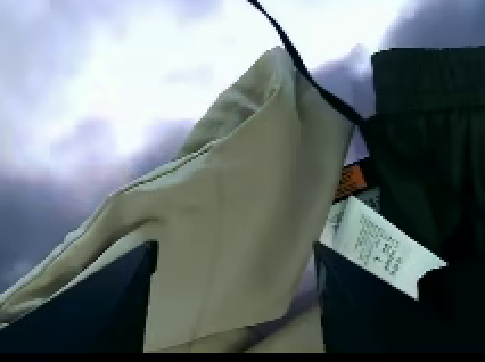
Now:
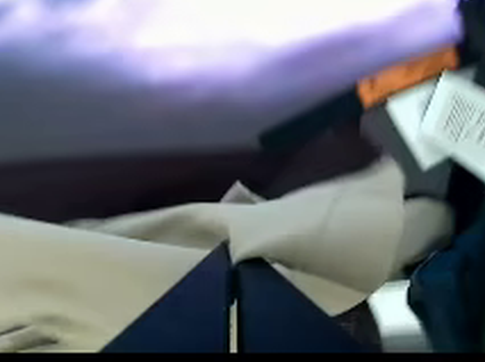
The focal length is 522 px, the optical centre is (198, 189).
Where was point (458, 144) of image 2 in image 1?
[366, 264]
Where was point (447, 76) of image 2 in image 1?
[354, 197]
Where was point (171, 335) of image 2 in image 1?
on the gripper
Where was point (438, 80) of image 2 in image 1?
[346, 200]
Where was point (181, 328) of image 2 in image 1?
on the gripper
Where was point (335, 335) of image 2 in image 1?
on the gripper
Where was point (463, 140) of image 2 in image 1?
[370, 261]
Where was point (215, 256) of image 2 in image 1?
on the gripper
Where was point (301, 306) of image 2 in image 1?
on the gripper
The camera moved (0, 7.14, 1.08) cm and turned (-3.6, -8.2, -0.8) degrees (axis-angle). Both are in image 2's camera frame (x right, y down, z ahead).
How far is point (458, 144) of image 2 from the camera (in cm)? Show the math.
Match in image 1: (366, 264)
Lens distortion: small
Without the rotation = (366, 264) rotated by (3.6, 8.2, 0.8) degrees = (451, 237)
Parallax in y = 237 - 144 = 93 px
Pixels from centre = 237 - 189 = 48 px
Depth = (focal length * move down - pixels from centre * move ahead) / parallax = (522 * 7.14 - 48 * 1.08) / 93 = (3727.08 - 51.84) / 93 = 3675.24 / 93 = 39.5 cm
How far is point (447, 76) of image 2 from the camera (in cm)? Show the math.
Match in image 1: (354, 197)
Lens distortion: small
Without the rotation = (354, 197) rotated by (3.6, 8.2, 0.8) degrees = (440, 167)
Parallax in y = 167 - 76 = 91 px
Pixels from centre = 167 - 189 = -22 px
Depth = (focal length * move down - pixels from centre * move ahead) / parallax = (522 * 7.14 - (-22) * 1.08) / 91 = (3727.08 - (-23.76)) / 91 = 3750.84 / 91 = 41.2 cm
